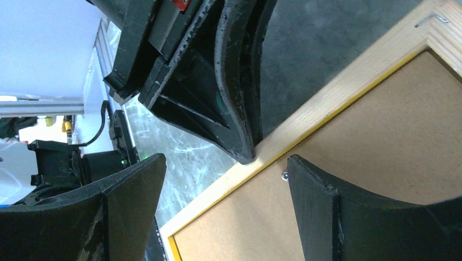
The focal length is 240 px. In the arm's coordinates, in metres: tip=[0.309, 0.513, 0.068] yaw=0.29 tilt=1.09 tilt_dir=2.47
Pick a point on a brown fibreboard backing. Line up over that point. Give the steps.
Brown fibreboard backing: pixel (387, 146)
Where the gripper would land: (247, 155)
Offset right in the image: about 0.075 m
Offset up in the image: about 0.010 m
Image right, in the arm's axes = (cos(yaw), sin(yaw)) = (cos(0.29), sin(0.29)) = (0.958, 0.286)
Image up, in the arm's axes = (-sin(yaw), cos(yaw)) = (-0.286, 0.958)
Move = offset right * image right + offset up * image up = 0.075 * (0.958, 0.286) + 0.010 * (-0.286, 0.958) = (0.069, 0.031) m
New position = tip + move = (0.309, 0.513) + (0.069, 0.031) = (0.378, 0.544) m
Distance to move = sqrt(0.069^2 + 0.031^2) = 0.076 m
Lined up already (within 0.02 m)? 0.076 >= 0.02, so no
